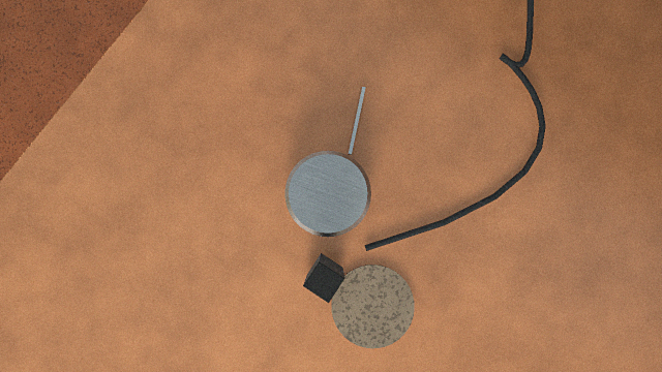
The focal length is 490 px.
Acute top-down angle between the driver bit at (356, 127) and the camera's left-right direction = 78°
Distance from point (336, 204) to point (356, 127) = 3.4 inches
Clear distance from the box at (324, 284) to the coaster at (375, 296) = 0.2 inches
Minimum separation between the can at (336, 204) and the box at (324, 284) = 0.7 inches
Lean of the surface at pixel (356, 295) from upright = 90°
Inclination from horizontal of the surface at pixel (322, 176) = 0°
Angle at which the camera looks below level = 88°
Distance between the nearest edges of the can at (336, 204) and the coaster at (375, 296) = 1.5 inches
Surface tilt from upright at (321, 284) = 90°
